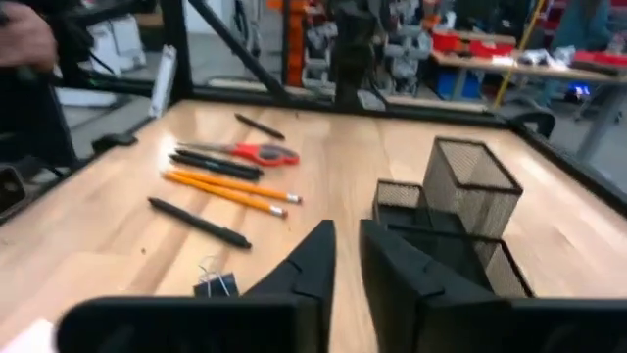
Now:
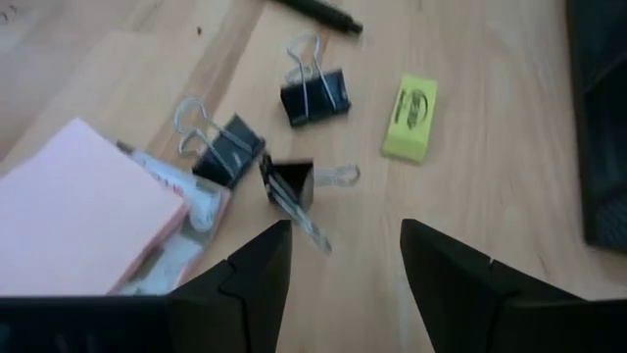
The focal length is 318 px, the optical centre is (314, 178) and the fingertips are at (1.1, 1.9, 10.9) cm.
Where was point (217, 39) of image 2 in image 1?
[156, 255]
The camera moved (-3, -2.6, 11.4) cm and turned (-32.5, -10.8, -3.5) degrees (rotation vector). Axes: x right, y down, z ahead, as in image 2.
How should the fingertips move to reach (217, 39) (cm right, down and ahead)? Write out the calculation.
In image 1: (156, 255)
Lens distortion: small, but the point shifts too little to triangulate reliably
Depth by eye ≈ 19.6 cm
Right of the camera = (x − centre x) × depth / focal length = (217 − 314) × 19.6 / 318 = -6.0 cm
Down from the camera = (y − centre y) × depth / focal length = (39 − 178) × 19.6 / 318 = -8.6 cm
Offset = (right, down, depth) − fingertips = (-6.0, -8.6, 19.6) − (1.1, 1.9, 10.9) = (-7.1, -10.5, 8.7) cm
Between the fingers? no
